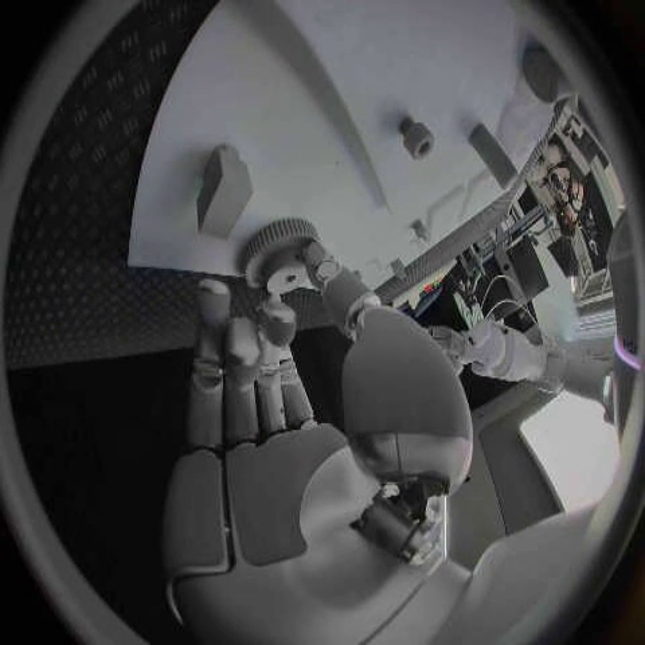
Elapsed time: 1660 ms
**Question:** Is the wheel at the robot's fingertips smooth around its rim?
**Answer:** No, its rim has teeth.

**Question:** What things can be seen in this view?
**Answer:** A robot hand, a toothed gear, a pale board with grey blocks and knobs on it, a dark patterned surface, and another robot hand and arm at the right.

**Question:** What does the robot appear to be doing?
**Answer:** Handling a toothed gear.

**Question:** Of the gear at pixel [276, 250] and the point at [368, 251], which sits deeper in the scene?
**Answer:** the point at [368, 251]

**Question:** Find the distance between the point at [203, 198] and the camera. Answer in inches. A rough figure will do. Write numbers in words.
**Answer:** two inches

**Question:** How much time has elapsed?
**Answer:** 1660 ms

